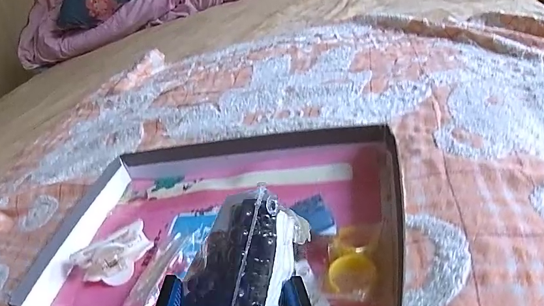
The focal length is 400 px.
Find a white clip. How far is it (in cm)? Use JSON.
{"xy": [109, 260], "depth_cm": 32.9}
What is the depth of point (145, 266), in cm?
33.6
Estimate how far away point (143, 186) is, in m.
0.455
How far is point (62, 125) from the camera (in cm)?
75.6
